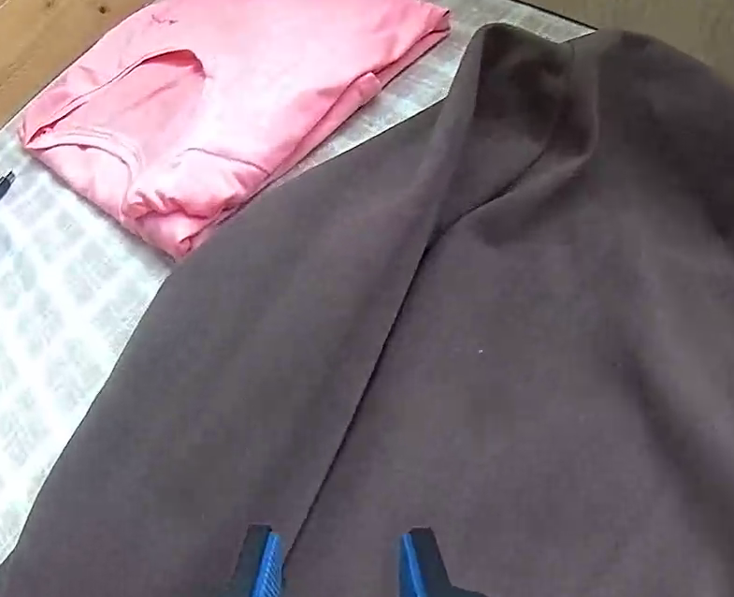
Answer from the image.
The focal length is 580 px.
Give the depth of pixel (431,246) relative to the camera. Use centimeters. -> 23.5
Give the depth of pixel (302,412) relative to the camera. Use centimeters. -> 19.7
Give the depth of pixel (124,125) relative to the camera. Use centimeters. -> 34.7
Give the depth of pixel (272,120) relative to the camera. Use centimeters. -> 28.7
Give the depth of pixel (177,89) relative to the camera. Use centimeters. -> 34.8
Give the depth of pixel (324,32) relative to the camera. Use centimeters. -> 32.6
